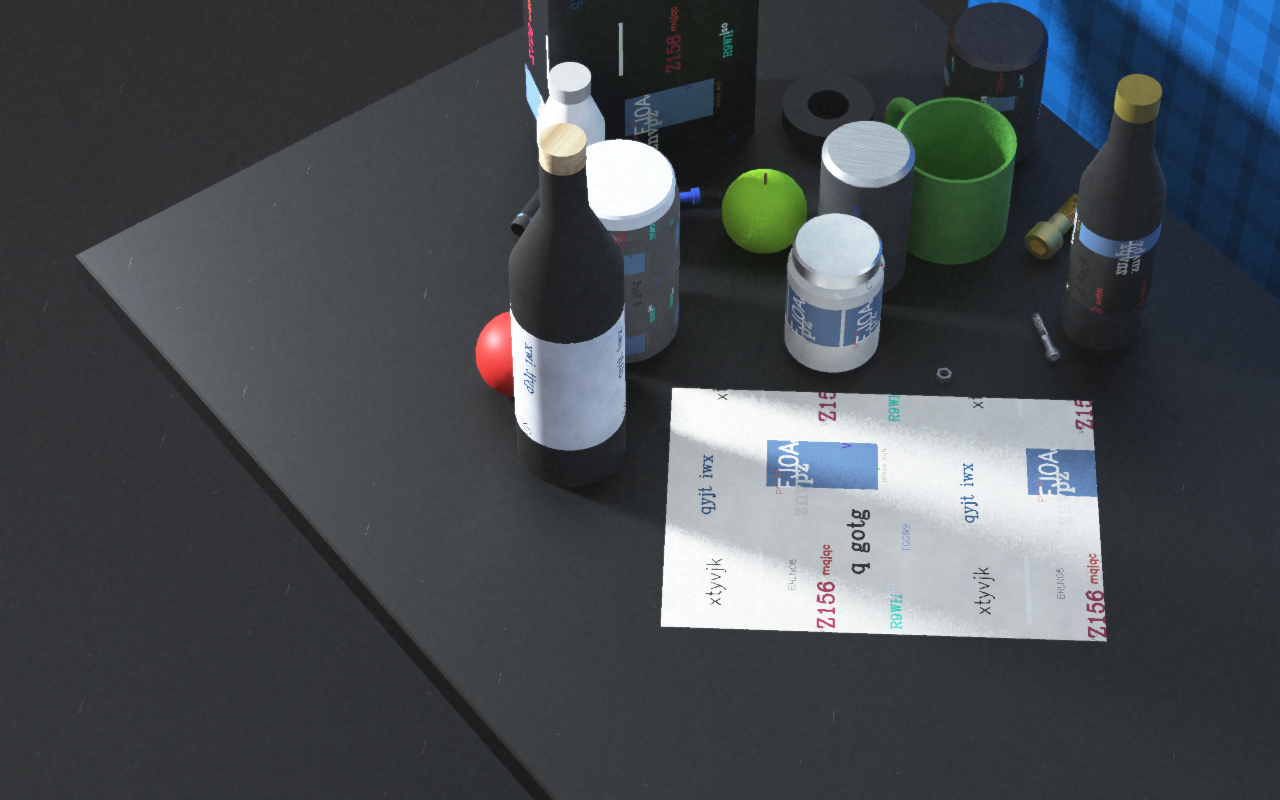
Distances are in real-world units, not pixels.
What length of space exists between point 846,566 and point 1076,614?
0.158 metres

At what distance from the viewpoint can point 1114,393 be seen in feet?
7.386

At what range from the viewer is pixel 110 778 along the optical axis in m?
3.071

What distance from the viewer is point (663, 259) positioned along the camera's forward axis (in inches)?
86.57

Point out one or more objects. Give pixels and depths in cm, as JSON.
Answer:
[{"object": "bottle", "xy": [567, 326], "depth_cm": 207.0}]

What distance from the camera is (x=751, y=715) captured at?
2073mm

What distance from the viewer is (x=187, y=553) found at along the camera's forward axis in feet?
10.659

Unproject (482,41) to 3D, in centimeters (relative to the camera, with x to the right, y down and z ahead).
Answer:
(-18.6, -42.3, 374.1)

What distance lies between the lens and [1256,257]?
271.6 centimetres

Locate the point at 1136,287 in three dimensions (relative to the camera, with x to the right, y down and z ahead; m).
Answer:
(0.349, -0.079, 2.231)

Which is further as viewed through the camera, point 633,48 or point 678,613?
point 633,48

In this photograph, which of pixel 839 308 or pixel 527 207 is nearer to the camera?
pixel 839 308

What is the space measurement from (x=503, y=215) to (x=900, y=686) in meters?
0.508

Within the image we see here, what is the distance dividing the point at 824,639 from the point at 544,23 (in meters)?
0.497

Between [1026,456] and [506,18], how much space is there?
66.34 inches

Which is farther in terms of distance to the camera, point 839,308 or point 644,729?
point 839,308

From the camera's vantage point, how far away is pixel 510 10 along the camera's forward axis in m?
3.776

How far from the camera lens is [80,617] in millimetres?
3196
